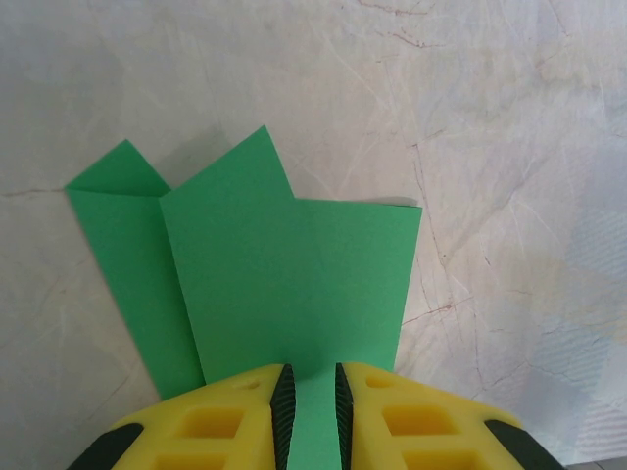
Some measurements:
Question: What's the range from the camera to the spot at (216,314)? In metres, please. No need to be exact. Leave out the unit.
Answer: 0.08

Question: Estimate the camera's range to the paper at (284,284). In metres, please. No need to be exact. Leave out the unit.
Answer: 0.08

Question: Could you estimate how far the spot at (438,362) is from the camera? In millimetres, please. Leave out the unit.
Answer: 133

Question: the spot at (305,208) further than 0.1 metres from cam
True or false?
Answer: False.

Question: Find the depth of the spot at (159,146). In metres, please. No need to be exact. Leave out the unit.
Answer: 0.06

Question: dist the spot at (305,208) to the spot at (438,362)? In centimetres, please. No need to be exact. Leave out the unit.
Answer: 8

